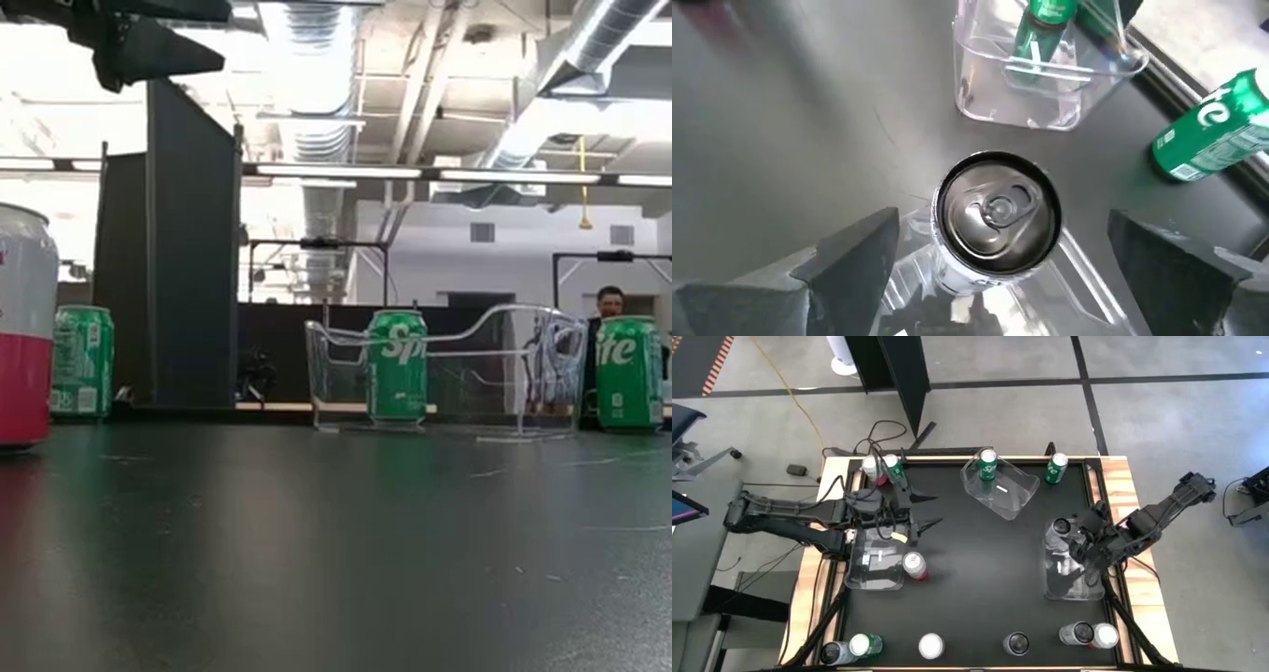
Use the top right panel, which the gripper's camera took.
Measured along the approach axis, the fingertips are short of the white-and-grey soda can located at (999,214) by 1.7 centimetres.
